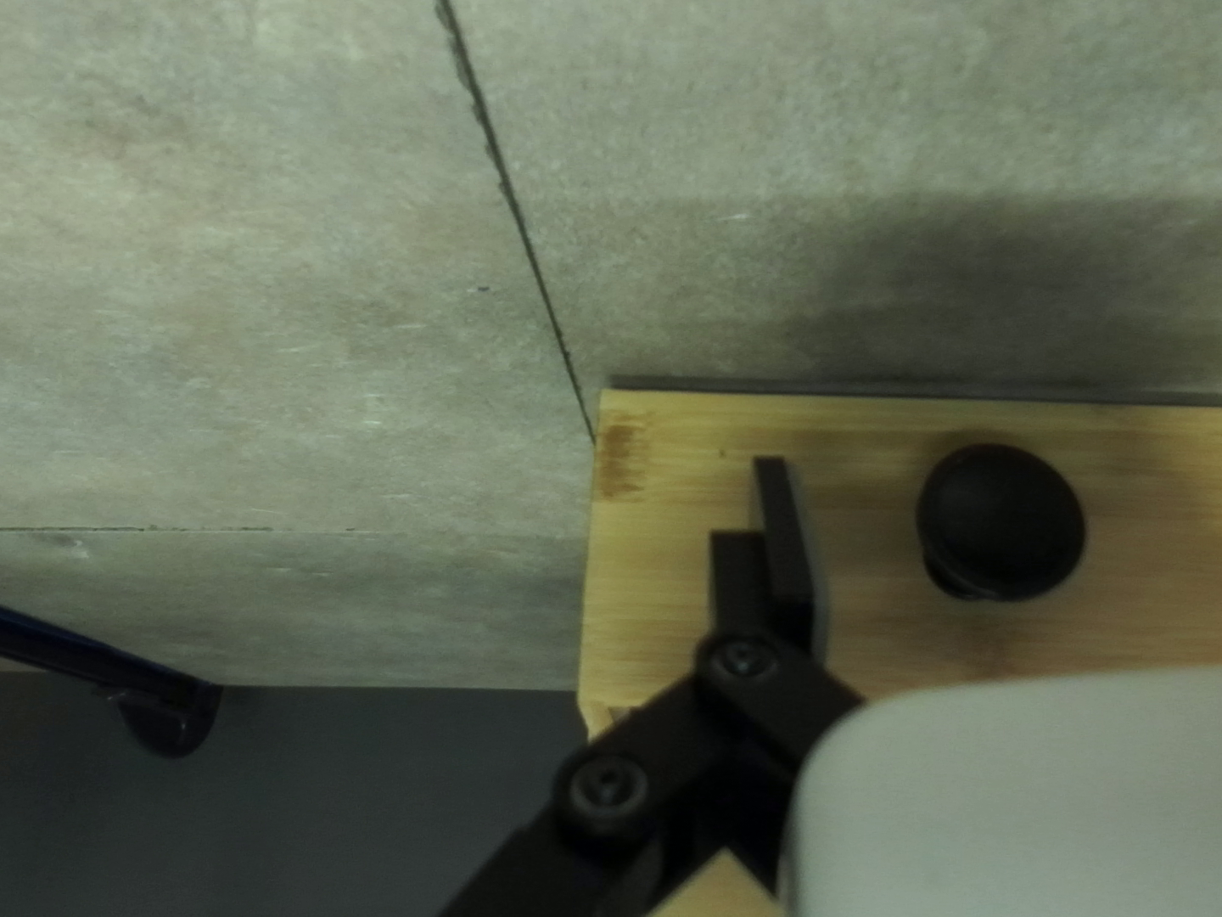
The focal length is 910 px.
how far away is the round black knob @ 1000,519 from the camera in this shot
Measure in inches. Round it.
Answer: The depth is 7in.
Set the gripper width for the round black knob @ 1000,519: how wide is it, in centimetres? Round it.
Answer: Looks like 3cm.
